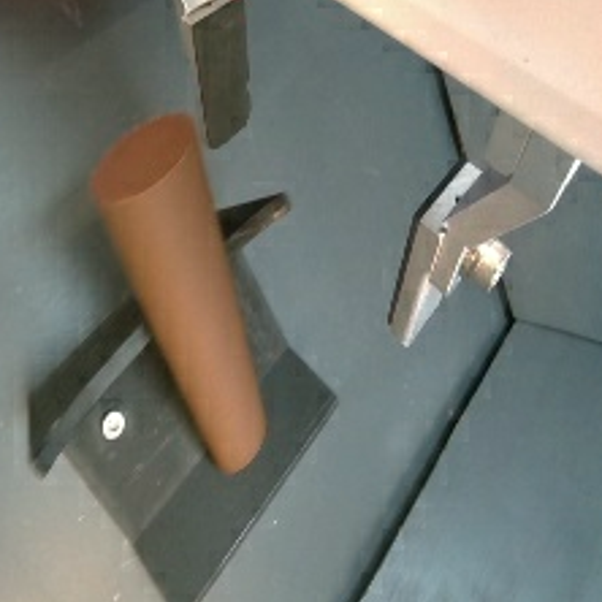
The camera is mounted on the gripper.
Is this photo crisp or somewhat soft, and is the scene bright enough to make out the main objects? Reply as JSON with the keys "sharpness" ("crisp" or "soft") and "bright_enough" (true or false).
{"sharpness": "soft", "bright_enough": true}

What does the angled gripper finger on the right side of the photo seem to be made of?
It seems to be made mostly of silvery metal.

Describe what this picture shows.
A brown cylinder leans on a black angled holder on a blue-grey surface, with parts of a metal gripper reaching in from the top and right.

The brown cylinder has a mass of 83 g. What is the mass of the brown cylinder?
83 g

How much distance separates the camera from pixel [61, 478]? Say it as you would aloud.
two hundred two millimetres

